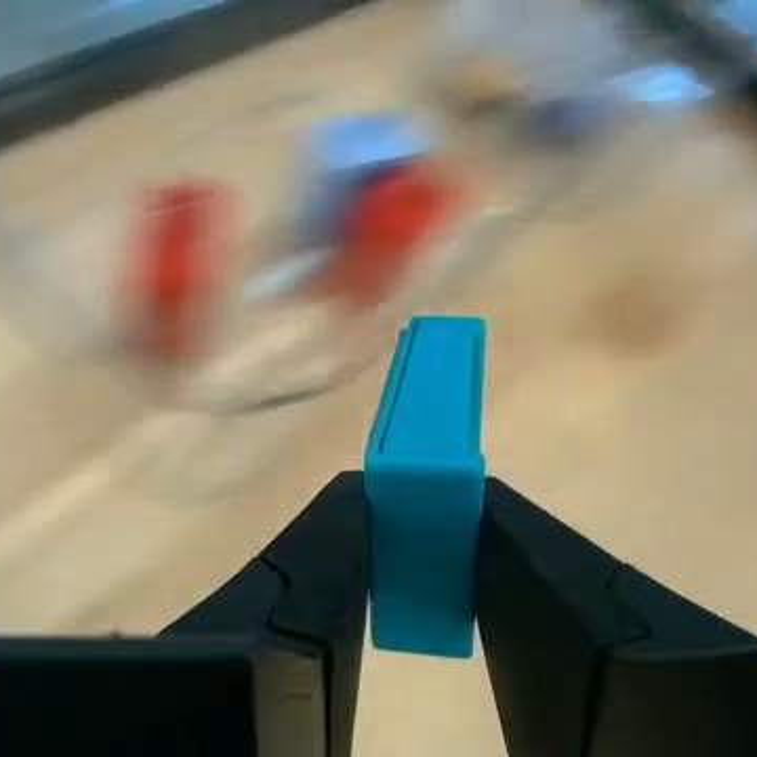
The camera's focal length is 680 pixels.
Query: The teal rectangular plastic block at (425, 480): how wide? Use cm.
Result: 1.6 centimeters
